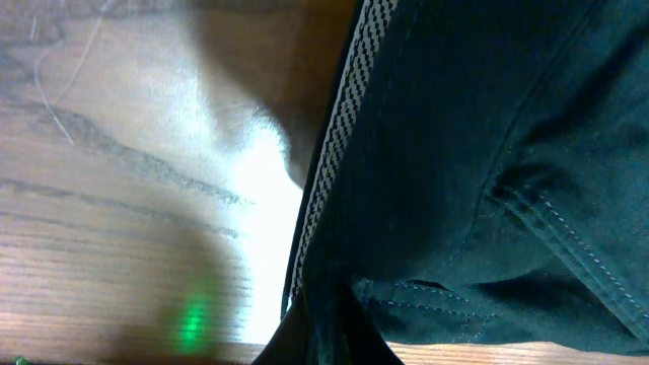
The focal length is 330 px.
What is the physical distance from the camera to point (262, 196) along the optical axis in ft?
0.401

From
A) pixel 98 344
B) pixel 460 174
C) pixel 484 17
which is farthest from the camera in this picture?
pixel 98 344

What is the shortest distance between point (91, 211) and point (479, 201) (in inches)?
5.62

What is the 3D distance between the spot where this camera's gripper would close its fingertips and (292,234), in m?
0.043

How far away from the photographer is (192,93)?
98 millimetres

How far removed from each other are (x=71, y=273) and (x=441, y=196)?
150mm

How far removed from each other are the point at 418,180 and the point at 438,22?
1.95 inches

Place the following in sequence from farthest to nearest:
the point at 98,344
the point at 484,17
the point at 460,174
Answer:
the point at 98,344 → the point at 460,174 → the point at 484,17

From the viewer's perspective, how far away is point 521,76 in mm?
106

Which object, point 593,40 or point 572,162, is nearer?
point 593,40

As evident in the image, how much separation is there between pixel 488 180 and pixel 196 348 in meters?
0.164

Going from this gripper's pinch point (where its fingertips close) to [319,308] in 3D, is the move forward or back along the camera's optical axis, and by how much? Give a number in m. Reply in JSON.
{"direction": "back", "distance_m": 0.018}

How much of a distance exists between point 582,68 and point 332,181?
91 mm

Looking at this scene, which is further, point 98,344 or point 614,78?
point 98,344

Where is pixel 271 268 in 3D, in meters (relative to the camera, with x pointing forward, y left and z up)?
(0.145, 0.025, -0.037)

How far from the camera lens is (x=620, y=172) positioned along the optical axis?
0.427ft

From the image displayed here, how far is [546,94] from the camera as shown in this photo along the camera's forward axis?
0.110 metres

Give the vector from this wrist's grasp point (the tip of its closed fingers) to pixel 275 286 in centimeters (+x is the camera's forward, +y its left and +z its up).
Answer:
(5.7, 2.3, -1.4)

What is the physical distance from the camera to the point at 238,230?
130mm

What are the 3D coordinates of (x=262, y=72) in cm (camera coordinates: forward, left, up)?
(9.7, 1.9, 3.3)

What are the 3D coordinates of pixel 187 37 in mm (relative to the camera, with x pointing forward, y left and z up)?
(89, 38, 40)

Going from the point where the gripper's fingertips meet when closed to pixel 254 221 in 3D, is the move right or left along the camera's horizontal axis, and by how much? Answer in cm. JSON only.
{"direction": "left", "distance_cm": 2.8}

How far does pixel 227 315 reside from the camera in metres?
0.160

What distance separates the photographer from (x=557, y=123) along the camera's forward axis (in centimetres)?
11.6

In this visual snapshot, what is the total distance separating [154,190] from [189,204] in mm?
13

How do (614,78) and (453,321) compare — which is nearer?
(614,78)

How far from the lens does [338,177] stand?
10.0 cm
